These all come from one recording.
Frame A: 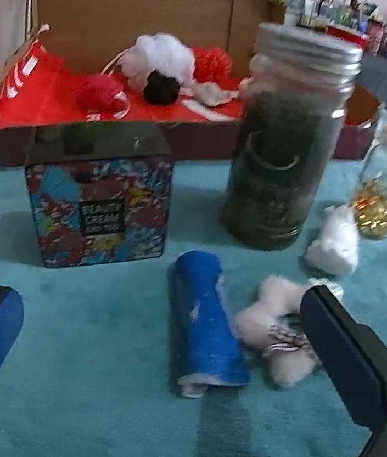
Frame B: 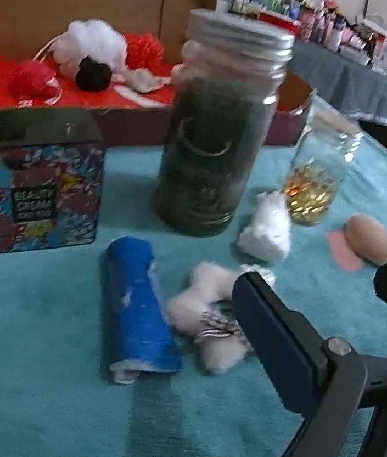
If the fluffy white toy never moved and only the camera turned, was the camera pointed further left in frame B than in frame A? No
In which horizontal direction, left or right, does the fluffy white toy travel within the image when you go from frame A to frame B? Left
